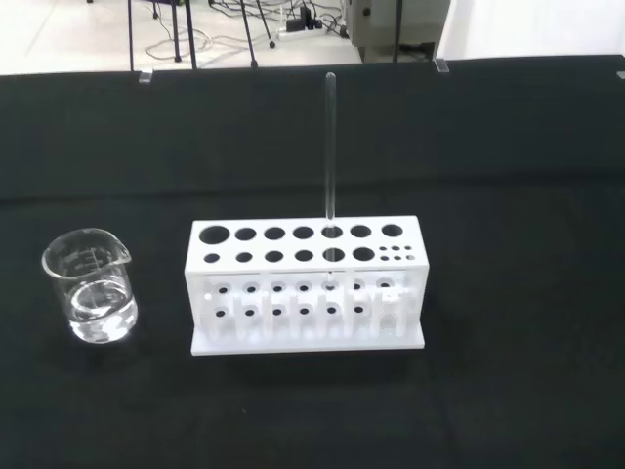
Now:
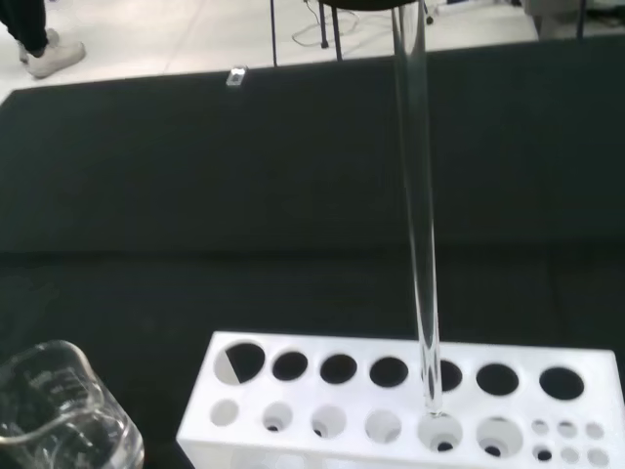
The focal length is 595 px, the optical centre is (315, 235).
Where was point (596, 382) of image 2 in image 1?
[408, 229]
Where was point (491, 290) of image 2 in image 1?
[350, 209]
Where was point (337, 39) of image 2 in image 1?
[193, 54]
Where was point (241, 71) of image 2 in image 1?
[150, 72]
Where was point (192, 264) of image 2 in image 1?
[143, 203]
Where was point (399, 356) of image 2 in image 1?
[308, 225]
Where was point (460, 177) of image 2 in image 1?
[325, 146]
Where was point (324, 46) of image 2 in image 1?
[177, 60]
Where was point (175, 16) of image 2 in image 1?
[21, 22]
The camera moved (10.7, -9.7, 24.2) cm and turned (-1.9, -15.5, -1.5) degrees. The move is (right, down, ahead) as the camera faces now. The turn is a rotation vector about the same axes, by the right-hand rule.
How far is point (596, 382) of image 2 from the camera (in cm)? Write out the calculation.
Match in image 1: (408, 229)
Lens distortion: small
Corrected for the turn = (408, 229) rotated by (1.9, 15.5, 1.5) degrees = (585, 213)
Shift in y = 213 - 382 = -169 px
Pixels from centre = 213 - 235 = -22 px
Depth = (focal length * move down - pixels from centre * move ahead) / shift = (595 * (-9.7) - (-22) * 24.2) / (-169) = (-5771.5 - (-532.4)) / (-169) = -5239.1 / (-169) = 31.0 cm
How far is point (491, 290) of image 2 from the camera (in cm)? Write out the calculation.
Match in image 1: (350, 209)
Lens distortion: small
Corrected for the turn = (350, 209) rotated by (1.9, 15.5, 1.5) degrees = (520, 190)
Shift in y = 190 - 290 = -100 px
Pixels from centre = 190 - 235 = -45 px
Depth = (focal length * move down - pixels from centre * move ahead) / shift = (595 * (-9.7) - (-45) * 24.2) / (-100) = (-5771.5 - (-1089)) / (-100) = -4682.5 / (-100) = 46.8 cm
